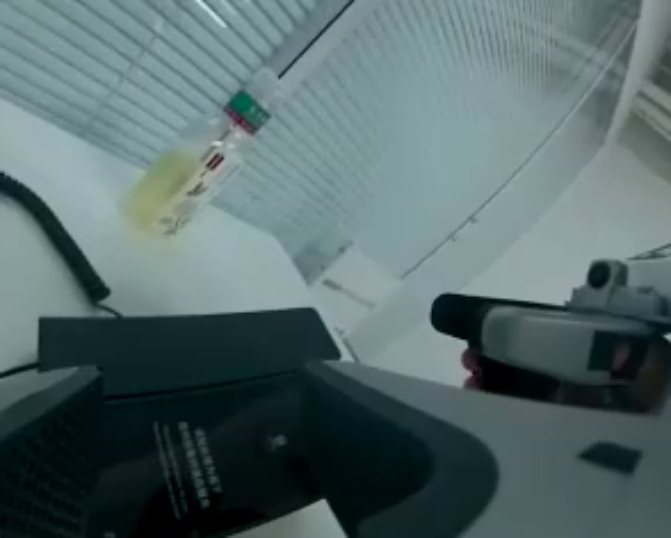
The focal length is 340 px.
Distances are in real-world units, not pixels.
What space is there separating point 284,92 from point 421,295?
1.348 meters

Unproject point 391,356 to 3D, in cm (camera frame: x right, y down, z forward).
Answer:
(26.3, 40.2, 168.3)

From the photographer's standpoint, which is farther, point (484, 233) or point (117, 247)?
point (484, 233)

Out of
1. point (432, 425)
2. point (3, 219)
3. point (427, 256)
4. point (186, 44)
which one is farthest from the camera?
point (427, 256)

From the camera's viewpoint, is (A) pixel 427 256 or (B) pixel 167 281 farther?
(A) pixel 427 256

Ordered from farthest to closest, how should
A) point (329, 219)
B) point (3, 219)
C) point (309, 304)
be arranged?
1. point (329, 219)
2. point (309, 304)
3. point (3, 219)

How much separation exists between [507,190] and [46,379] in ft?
4.973

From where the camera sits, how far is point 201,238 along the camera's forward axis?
419mm

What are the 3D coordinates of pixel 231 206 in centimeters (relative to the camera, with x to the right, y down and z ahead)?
(-17.9, -10.9, 58.4)

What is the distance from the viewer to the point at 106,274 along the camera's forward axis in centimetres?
22.6

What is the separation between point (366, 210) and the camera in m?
0.870

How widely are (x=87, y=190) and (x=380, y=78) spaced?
0.508m

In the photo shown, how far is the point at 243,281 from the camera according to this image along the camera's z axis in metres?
0.437

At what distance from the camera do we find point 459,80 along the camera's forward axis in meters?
0.703

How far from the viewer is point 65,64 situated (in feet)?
0.812

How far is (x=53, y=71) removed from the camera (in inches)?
9.59

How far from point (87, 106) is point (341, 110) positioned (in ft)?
1.346

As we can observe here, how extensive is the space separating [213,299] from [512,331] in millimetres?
272

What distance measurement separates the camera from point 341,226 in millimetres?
859

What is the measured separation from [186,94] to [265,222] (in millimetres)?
335

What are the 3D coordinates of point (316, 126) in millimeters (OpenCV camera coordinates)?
(-23, -239, 562)

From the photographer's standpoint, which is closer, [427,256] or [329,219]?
[329,219]

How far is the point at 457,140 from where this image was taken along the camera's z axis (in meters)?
0.879
